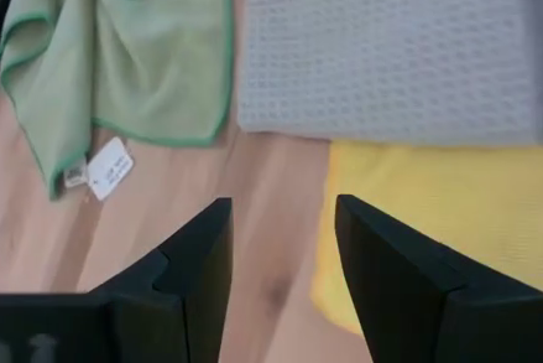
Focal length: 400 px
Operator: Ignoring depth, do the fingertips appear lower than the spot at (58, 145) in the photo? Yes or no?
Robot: Yes
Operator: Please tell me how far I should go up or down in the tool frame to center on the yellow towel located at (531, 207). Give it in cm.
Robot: Down 4.1 cm
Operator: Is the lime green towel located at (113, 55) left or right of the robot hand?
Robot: Left
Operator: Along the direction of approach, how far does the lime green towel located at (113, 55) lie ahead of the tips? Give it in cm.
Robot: Around 24.8 cm
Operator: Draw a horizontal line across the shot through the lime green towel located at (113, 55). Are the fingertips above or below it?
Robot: Below
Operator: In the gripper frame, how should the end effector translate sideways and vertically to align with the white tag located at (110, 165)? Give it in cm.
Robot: Left 12.5 cm, down 7.7 cm
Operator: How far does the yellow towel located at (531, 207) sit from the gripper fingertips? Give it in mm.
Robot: Around 158 mm
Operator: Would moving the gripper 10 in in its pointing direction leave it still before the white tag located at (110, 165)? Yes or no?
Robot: No
